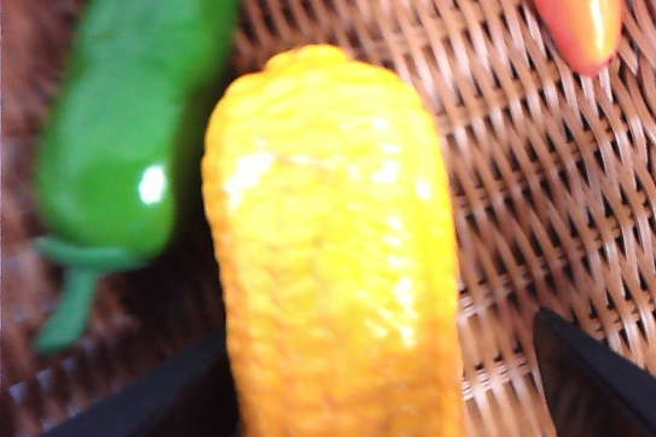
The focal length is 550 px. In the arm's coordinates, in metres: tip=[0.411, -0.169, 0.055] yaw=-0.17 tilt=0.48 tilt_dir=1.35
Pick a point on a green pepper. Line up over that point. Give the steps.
Green pepper: pixel (134, 109)
Where the gripper would land: (400, 325)
Error right in the picture ≈ -0.052 m
Error up in the picture ≈ 0.045 m
Picture right, in the arm's axes = (cos(yaw), sin(yaw)) = (cos(-0.17), sin(-0.17)) = (0.986, -0.169)
Picture up, in the arm's axes = (-sin(yaw), cos(yaw)) = (0.169, 0.986)
Move = error right × picture right + error up × picture up = -0.052 × (0.986, -0.169) + 0.045 × (0.169, 0.986) = (-0.044, 0.053) m
Target = tip + move = (0.411, -0.169) + (-0.044, 0.053) = (0.367, -0.116) m
Length of the move = √((-0.044)² + 0.053²) = 0.069 m
Already lined up (within 0.02 m)? 0.069 ≥ 0.02, so no
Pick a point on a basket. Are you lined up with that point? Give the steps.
Basket: pixel (580, 170)
Where the gripper would land: (400, 325)
Error right in the picture ≈ 0.048 m
Error up in the picture ≈ 0.038 m
Picture right, in the arm's axes = (cos(yaw), sin(yaw)) = (cos(-0.17), sin(-0.17)) = (0.986, -0.169)
Picture up, in the arm's axes = (-sin(yaw), cos(yaw)) = (0.169, 0.986)
Move = error right × picture right + error up × picture up = 0.048 × (0.986, -0.169) + 0.038 × (0.169, 0.986) = (0.054, 0.029) m
Target = tip + move = (0.411, -0.169) + (0.054, 0.029) = (0.465, -0.140) m
Length of the move = √(0.054² + 0.029²) = 0.061 m
Lined up (within 0.02 m)? 0.061 ≥ 0.02, so no
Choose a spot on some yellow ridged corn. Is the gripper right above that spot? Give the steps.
Yellow ridged corn: pixel (332, 290)
Where the gripper would land: (400, 325)
Error right in the picture ≈ -0.013 m
Error up in the picture ≈ 0.010 m
Picture right, in the arm's axes = (cos(yaw), sin(yaw)) = (cos(-0.17), sin(-0.17)) = (0.986, -0.169)
Picture up, in the arm's axes = (-sin(yaw), cos(yaw)) = (0.169, 0.986)
Move = error right × picture right + error up × picture up = -0.013 × (0.986, -0.169) + 0.010 × (0.169, 0.986) = (-0.011, 0.012) m
Target = tip + move = (0.411, -0.169) + (-0.011, 0.012) = (0.400, -0.157) m
Length of the move = √((-0.011)² + 0.012²) = 0.016 m
Lined up (within 0.02 m)? 0.016 < 0.02, so yes
